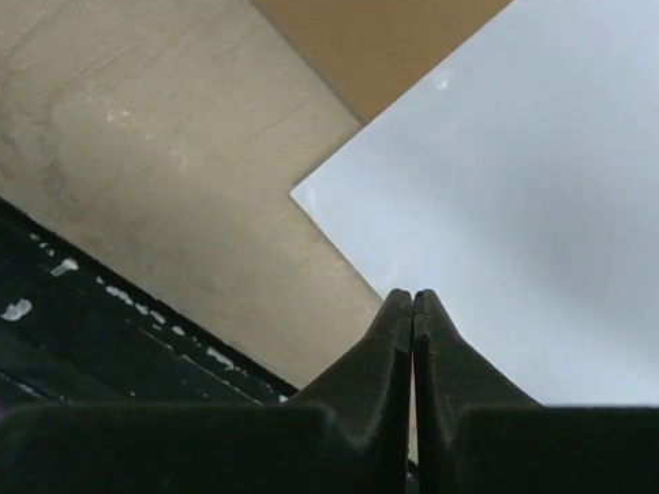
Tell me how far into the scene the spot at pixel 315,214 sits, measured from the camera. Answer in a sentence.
The camera sees the spot at pixel 315,214 at a depth of 251 millimeters.
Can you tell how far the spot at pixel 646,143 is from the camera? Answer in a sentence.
From the lens, the spot at pixel 646,143 is about 228 millimeters away.
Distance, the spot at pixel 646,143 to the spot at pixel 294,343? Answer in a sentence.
The spot at pixel 294,343 lies at a distance from the spot at pixel 646,143 of about 174 millimeters.
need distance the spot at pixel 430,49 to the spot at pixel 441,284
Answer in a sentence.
The spot at pixel 430,49 and the spot at pixel 441,284 are 98 millimeters apart.
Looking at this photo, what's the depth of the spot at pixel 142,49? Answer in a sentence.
The depth of the spot at pixel 142,49 is 238 millimeters.
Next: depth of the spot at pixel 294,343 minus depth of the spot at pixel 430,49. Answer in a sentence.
Taking the spot at pixel 430,49 as the reference, the spot at pixel 294,343 is farther away by 45 millimeters.
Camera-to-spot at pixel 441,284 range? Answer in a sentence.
The distance between the lens and the spot at pixel 441,284 is 256 millimeters.
